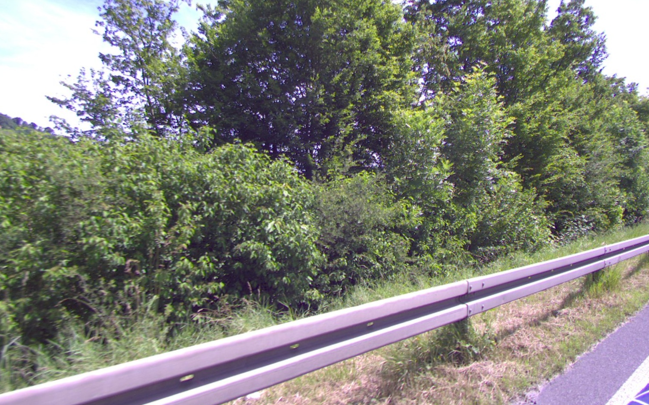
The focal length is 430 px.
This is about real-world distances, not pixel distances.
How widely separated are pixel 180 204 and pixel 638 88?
4090 centimetres

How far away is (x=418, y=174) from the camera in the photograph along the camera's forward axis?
8.71 m

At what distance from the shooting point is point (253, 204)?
6.14 metres

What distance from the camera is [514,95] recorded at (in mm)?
15691

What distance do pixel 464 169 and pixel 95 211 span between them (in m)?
8.29

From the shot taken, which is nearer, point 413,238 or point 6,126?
point 6,126

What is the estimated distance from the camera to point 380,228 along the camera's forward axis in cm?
772

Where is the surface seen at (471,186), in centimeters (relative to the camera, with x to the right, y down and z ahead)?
(346, -36, 1029)

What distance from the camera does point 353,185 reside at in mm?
6890

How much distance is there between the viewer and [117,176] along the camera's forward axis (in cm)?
422

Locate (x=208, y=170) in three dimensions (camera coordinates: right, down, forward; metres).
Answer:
(-1.38, -0.36, 4.99)

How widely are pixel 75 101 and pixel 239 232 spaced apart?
24.7 feet

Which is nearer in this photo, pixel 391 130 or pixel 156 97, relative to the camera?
pixel 391 130

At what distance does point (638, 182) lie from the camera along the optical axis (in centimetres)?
2192

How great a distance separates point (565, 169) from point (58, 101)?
50.6 feet

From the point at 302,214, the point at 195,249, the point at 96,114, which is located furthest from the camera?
the point at 96,114

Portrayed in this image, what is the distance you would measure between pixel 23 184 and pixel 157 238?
1467 millimetres

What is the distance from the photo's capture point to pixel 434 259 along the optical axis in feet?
27.4

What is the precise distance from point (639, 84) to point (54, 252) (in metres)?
43.2

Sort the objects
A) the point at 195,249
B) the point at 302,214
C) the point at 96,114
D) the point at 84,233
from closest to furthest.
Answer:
1. the point at 84,233
2. the point at 195,249
3. the point at 302,214
4. the point at 96,114

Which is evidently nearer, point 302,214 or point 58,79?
point 302,214

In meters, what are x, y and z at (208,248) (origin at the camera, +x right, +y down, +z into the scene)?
(-1.49, 0.57, 5.45)

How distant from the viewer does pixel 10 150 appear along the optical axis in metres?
4.85
